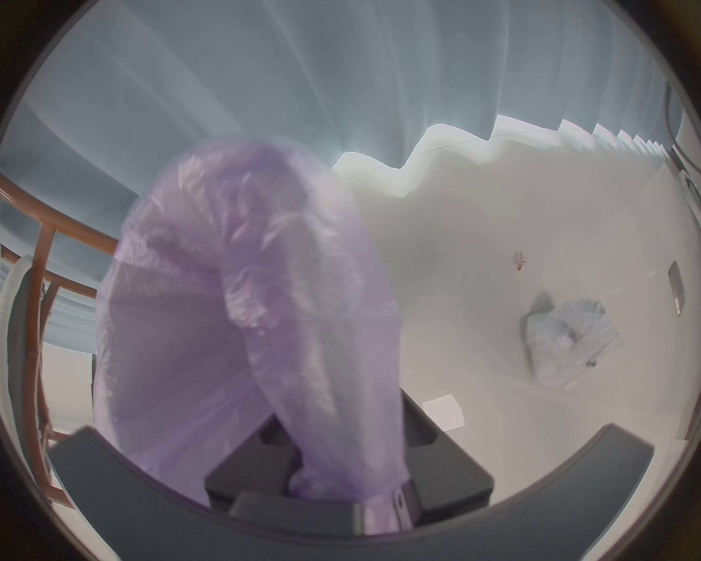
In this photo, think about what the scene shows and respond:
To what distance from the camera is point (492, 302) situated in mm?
224

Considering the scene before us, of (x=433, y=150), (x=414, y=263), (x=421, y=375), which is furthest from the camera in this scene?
(x=433, y=150)

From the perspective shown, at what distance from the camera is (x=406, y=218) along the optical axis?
1.003 ft

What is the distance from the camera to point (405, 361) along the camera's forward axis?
0.24m

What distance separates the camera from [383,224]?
316mm

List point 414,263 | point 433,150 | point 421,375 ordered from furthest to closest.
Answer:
point 433,150 > point 414,263 > point 421,375

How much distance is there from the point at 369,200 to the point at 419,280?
18.1 cm

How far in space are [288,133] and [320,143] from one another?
0.07 metres

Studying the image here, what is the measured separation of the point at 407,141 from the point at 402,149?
2.0 centimetres

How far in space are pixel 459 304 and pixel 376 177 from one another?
287 millimetres

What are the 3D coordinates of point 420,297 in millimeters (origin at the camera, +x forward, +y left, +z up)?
(260, -102, -23)

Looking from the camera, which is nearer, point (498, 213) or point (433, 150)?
point (498, 213)

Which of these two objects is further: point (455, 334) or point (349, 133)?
point (349, 133)

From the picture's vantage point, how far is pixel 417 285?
0.27 meters

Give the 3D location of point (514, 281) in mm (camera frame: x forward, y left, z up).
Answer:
(220, -238, -1)

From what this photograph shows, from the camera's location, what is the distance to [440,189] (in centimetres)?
30.1

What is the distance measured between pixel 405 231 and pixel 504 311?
193 millimetres

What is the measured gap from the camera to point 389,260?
0.29 meters

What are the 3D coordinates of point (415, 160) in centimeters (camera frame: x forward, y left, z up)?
(33.9, -13.6, 24.8)

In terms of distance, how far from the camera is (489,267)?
239 millimetres

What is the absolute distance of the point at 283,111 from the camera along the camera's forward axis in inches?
8.47

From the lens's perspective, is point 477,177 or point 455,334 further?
point 477,177

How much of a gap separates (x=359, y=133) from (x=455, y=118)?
21.0cm
